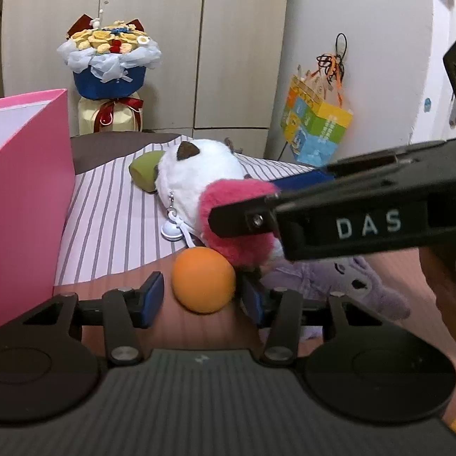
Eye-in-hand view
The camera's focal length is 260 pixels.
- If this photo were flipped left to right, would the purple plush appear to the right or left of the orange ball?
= left
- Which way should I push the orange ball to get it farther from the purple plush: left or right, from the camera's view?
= left
